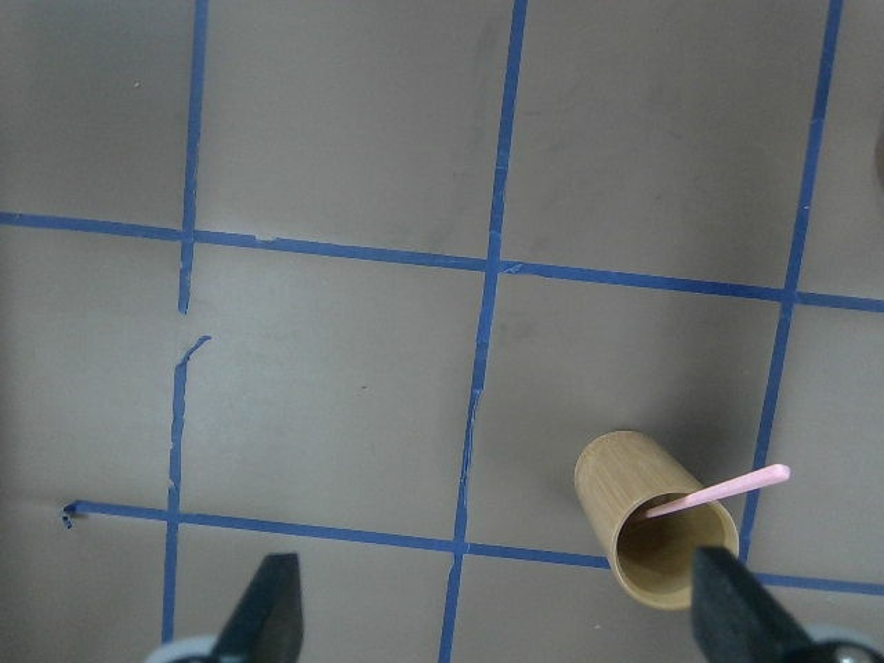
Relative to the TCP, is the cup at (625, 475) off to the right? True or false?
True.
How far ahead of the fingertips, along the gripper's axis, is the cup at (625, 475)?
27.5 centimetres.
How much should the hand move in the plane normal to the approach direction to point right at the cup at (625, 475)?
Right by 11.1 centimetres and down by 7.2 centimetres.
